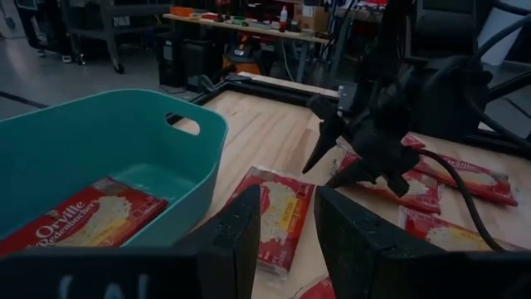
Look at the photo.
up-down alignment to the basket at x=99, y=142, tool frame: 5.2 centimeters down.
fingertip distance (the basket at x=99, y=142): 33.5 centimeters.
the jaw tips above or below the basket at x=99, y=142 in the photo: Below.
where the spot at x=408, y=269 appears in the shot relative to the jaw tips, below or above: Below.
